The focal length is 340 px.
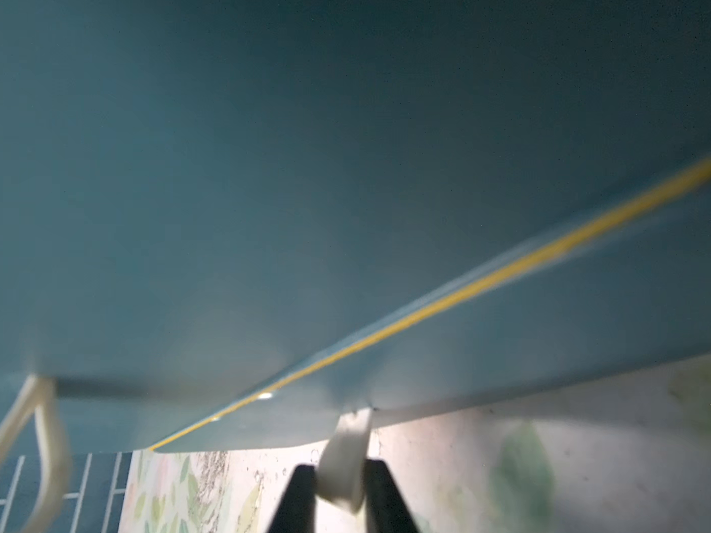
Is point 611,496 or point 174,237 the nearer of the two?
point 174,237

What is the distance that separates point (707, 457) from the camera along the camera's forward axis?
7.5cm

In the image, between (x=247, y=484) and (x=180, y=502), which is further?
(x=180, y=502)

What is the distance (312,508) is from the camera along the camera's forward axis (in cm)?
7.7

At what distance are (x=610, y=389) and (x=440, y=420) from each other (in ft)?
0.167

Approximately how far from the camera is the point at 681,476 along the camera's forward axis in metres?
0.077

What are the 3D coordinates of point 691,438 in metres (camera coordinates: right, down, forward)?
(0.070, 0.034, 0.077)

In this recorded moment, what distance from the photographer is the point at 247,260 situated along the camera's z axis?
0.039m

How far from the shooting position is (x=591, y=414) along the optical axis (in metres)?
0.090

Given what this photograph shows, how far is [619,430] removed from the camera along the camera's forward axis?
0.280 feet

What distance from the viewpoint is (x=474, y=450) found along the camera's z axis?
10.9 centimetres

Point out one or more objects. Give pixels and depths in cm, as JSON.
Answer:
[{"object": "lowest white tab handle", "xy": [342, 448], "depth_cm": 10.0}]

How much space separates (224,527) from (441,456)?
0.189 meters

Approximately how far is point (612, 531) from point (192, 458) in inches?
12.53

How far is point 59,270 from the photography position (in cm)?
3.6

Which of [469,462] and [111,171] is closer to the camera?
[111,171]

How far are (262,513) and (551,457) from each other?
6.64 inches

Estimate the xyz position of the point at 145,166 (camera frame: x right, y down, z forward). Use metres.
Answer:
(-0.020, -0.009, 0.031)
